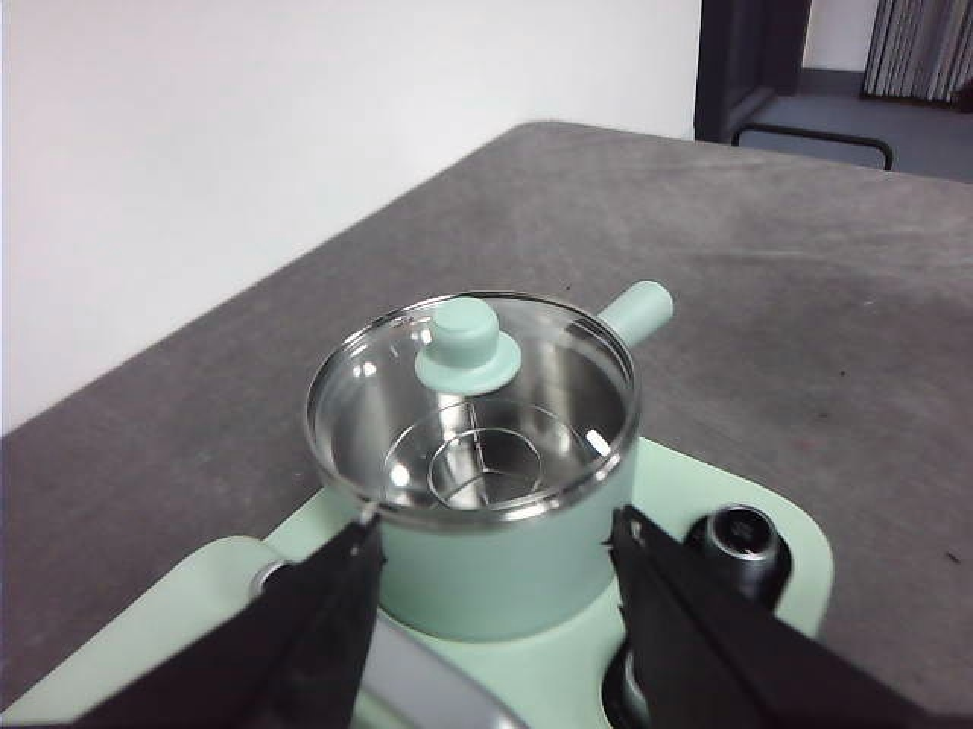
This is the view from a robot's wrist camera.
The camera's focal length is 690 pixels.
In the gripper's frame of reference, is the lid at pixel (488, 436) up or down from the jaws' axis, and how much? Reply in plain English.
The TCP, moving up or down in the gripper's own frame to center on the lid at pixel (488, 436), needs to go 9.6 centimeters down.
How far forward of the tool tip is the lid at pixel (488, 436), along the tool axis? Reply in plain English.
The gripper's remaining advance to be level with the lid at pixel (488, 436) is 22.3 centimeters.
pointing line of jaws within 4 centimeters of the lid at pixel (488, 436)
no
